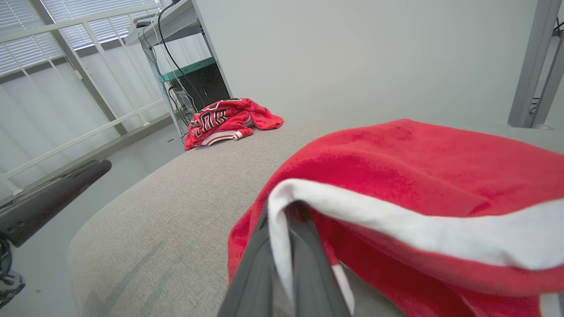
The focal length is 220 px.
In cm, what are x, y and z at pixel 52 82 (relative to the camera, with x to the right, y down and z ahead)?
(-162.2, -53.9, 146.7)

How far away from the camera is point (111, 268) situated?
0.790ft

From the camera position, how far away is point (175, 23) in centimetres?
106.8

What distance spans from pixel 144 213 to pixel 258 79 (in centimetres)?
66.1

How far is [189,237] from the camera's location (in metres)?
0.24

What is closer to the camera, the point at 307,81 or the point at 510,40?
the point at 510,40

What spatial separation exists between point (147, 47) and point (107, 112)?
1013 mm

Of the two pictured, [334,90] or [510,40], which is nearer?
[510,40]

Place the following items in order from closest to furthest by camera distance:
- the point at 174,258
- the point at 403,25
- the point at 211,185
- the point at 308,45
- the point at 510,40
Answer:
the point at 174,258 → the point at 211,185 → the point at 510,40 → the point at 403,25 → the point at 308,45

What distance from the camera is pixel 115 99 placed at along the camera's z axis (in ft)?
6.95

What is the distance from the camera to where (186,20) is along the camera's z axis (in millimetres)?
1011

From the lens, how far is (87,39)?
1688 mm

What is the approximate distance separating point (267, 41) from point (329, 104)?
0.975ft

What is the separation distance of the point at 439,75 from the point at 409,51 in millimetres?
88

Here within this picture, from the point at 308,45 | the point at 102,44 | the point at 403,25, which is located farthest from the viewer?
the point at 102,44

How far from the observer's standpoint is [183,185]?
0.35m

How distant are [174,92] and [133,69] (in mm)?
1005

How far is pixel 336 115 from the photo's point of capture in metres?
0.71

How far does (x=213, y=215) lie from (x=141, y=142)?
2.28m

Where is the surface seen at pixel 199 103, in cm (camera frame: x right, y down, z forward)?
(-57.9, -38.9, 154.7)

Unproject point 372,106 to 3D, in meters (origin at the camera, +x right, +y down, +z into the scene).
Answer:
(0.264, -0.148, 0.619)

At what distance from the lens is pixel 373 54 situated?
0.55m

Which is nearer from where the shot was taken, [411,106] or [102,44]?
[411,106]
